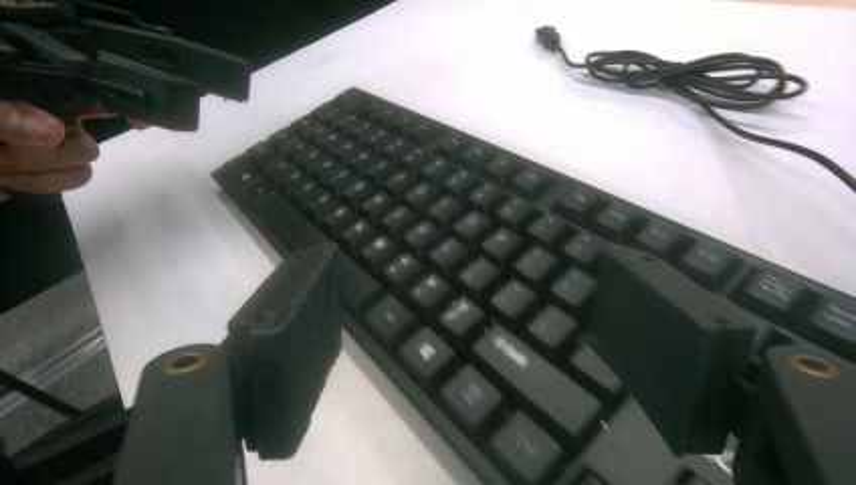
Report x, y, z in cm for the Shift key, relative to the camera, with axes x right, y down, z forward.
(4.0, 4.9, 14.2)
